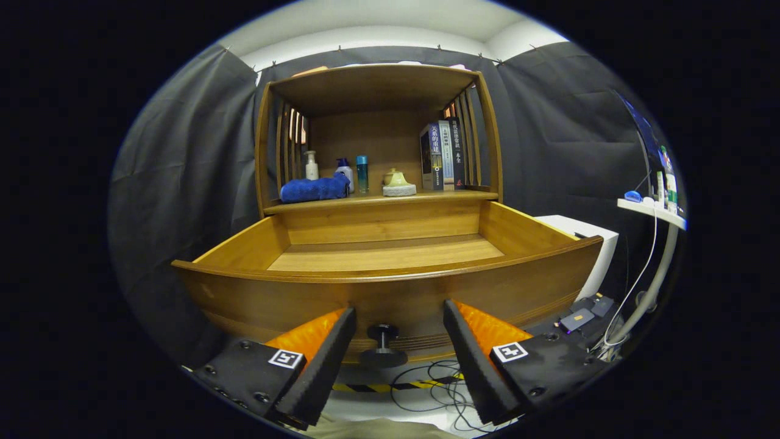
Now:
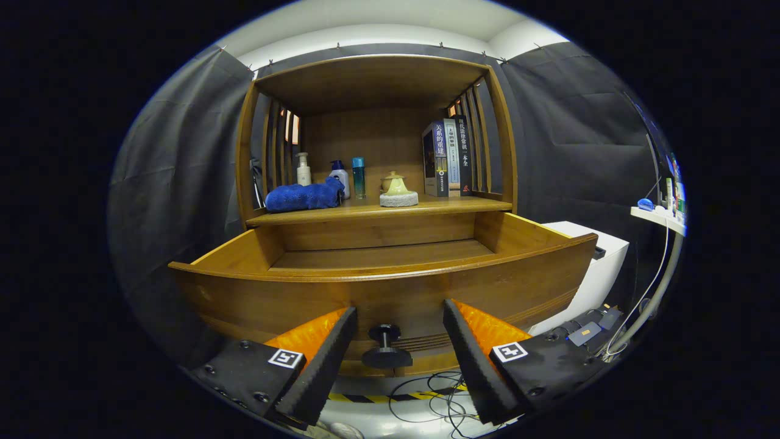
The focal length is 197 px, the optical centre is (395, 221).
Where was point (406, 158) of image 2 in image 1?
[405, 156]
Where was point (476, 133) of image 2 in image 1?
[468, 133]
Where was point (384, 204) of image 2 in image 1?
[387, 194]
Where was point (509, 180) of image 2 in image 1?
[495, 174]
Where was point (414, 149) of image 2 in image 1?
[412, 148]
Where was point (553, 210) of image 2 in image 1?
[546, 204]
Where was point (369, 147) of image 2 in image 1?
[371, 146]
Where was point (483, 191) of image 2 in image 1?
[474, 184]
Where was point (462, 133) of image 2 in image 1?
[455, 133]
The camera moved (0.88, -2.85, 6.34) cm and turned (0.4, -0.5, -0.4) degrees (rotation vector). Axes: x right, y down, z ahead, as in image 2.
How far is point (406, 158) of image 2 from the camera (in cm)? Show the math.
Same point in image 1: (405, 156)
Lens distortion: too large to triangulate
Depth by eye ≈ 67.1 cm
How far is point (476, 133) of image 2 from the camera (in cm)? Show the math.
Same point in image 1: (468, 133)
Lens distortion: too large to triangulate
Depth by eye ≈ 44.1 cm
